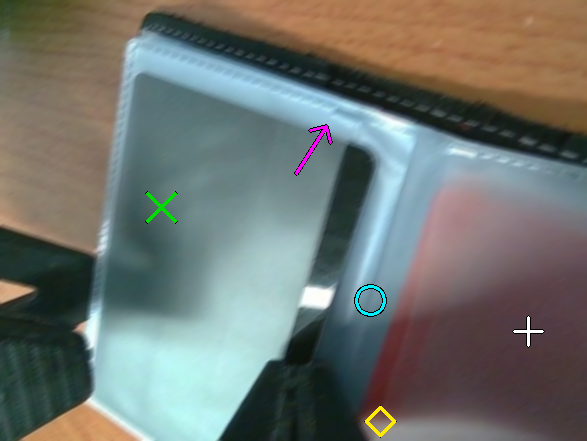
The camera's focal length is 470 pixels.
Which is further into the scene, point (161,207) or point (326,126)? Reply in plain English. Between point (326,126) and point (161,207), the one that lies farther from the camera is point (161,207).
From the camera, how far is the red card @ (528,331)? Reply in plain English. From the viewpoint of this photo, the red card @ (528,331) is 7.1 centimetres away.
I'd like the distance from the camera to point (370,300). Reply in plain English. Seen from the camera, point (370,300) lies at a depth of 8.5 centimetres.
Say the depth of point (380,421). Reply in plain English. From where the picture was taken, point (380,421) is about 8.7 centimetres away.
